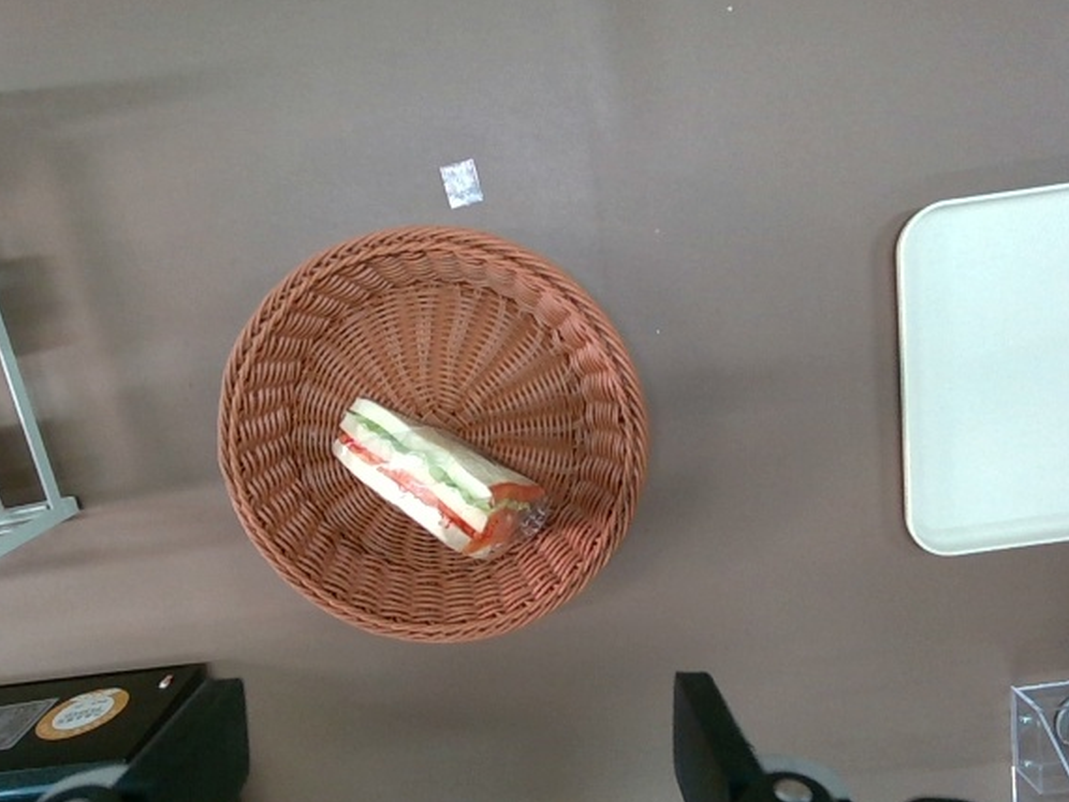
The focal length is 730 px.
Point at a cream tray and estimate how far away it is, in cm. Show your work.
Pixel: (1010, 371)
Edges: (998, 193), (998, 549)
Apparent size = 549 - 193 = 356 px
True size ≈ 26.5 cm
Distance = focal length · true size / apparent size = 730 · 26.5 / 356 = 54.3 cm
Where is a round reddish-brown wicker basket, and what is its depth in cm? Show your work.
Pixel: (467, 315)
Edges: (218, 434), (646, 434)
Apparent size = 646 - 218 = 428 px
True size ≈ 29.5 cm
Distance = focal length · true size / apparent size = 730 · 29.5 / 428 = 50.3 cm
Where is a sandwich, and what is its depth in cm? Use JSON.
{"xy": [439, 478], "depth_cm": 45.4}
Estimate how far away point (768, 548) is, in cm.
56.5
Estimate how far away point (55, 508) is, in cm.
55.1
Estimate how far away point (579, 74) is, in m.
0.500
